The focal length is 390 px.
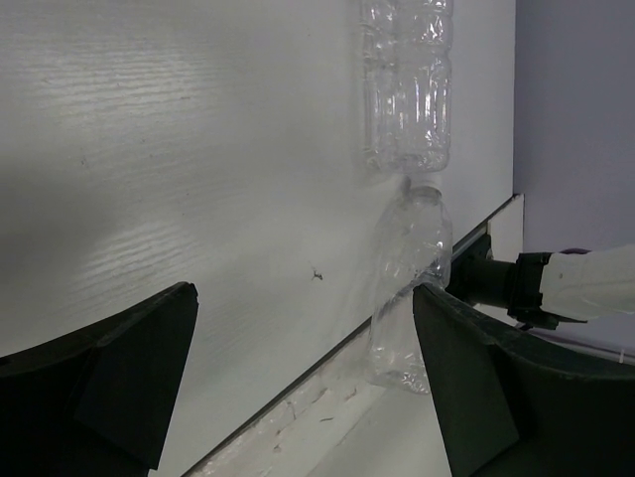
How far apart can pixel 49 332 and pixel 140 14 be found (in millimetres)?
155

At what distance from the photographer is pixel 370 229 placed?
359 millimetres

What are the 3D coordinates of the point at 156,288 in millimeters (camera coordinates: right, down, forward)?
(-88, 24, 208)

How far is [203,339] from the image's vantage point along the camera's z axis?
0.235m

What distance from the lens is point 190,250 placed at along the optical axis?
0.221 metres

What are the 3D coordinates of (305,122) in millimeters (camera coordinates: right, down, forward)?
(-11, -87, 279)

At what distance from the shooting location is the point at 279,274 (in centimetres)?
27.7

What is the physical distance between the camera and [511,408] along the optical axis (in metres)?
0.074

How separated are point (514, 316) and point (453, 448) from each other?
42.2 centimetres

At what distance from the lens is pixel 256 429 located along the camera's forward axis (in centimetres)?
27.7

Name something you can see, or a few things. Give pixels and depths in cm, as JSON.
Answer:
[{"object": "bottle", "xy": [408, 79], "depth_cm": 31.2}]

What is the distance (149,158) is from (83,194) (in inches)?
1.43

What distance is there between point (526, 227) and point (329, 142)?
1.961ft

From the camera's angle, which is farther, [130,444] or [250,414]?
[250,414]

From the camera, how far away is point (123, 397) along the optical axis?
0.305 ft

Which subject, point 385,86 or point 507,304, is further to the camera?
point 507,304

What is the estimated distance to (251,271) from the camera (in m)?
0.257

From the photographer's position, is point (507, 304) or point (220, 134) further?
point (507, 304)
